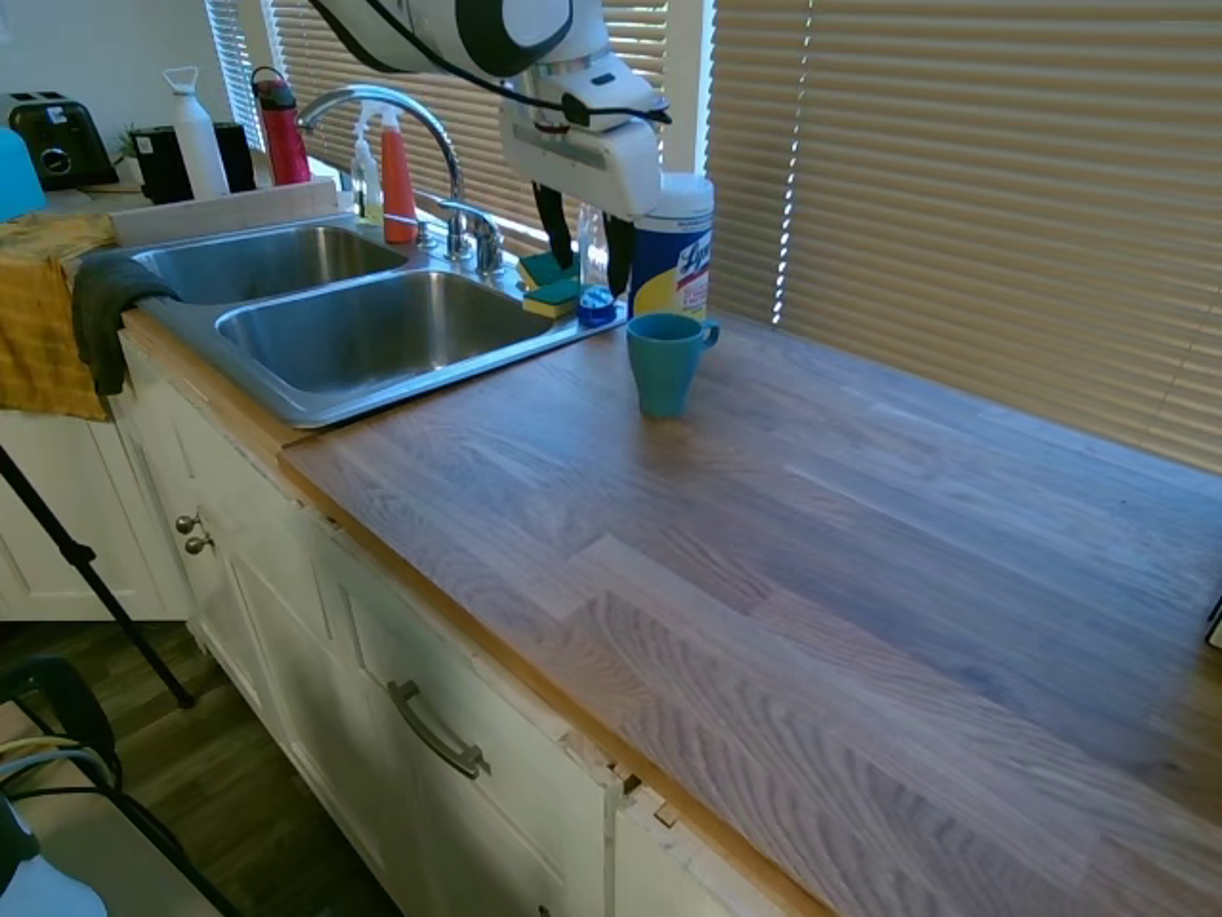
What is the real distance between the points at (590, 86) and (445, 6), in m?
0.134
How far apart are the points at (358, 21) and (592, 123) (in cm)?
18.6
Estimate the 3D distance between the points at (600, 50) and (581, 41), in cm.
2.0
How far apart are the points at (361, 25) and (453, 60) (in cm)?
8.2
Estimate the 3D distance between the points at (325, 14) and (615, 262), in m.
0.303
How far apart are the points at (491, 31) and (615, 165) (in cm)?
14.4
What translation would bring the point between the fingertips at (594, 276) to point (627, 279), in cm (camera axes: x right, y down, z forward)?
3.3, 1.2, -3.6
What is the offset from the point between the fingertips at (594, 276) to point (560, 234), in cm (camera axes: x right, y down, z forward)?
-3.5, -4.3, -0.3
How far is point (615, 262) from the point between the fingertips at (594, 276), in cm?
6.7
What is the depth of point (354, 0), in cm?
54.4
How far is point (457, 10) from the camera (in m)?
0.499
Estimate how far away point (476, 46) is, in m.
0.514
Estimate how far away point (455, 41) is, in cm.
51.6
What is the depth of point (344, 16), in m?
0.552
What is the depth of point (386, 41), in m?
0.555
